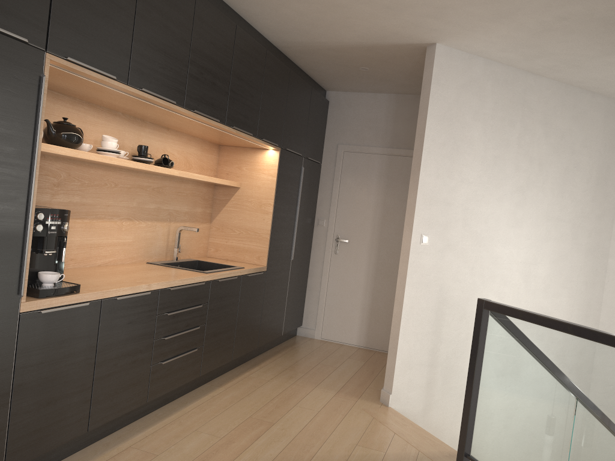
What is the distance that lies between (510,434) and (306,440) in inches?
45.9

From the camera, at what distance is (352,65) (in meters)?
4.69

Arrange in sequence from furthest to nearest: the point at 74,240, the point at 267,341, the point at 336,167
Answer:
the point at 336,167, the point at 267,341, the point at 74,240

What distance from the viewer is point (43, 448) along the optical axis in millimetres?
2454

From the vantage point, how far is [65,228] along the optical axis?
255 cm

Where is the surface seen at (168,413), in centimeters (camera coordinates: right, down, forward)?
(-88, 116, 336)

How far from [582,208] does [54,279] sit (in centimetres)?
426

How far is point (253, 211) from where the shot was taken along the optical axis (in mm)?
4731

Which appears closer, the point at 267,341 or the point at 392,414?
the point at 392,414

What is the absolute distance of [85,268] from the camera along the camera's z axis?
338 centimetres

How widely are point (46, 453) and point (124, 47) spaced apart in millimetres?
1999

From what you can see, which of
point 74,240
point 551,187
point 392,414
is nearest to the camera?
point 74,240

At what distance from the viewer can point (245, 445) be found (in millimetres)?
3048

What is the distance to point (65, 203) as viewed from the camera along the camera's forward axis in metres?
3.18

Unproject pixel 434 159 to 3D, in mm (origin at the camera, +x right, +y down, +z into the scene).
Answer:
(942, -528, 3949)

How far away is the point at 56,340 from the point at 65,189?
1077 millimetres

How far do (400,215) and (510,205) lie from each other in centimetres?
139

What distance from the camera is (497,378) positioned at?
9.40 feet

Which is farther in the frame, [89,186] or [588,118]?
[588,118]

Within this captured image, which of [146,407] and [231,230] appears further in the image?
[231,230]

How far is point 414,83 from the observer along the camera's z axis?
16.6 ft

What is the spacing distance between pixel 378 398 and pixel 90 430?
2.16 meters

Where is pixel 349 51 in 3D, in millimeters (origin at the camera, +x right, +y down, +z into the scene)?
(338, -1450, 4309)
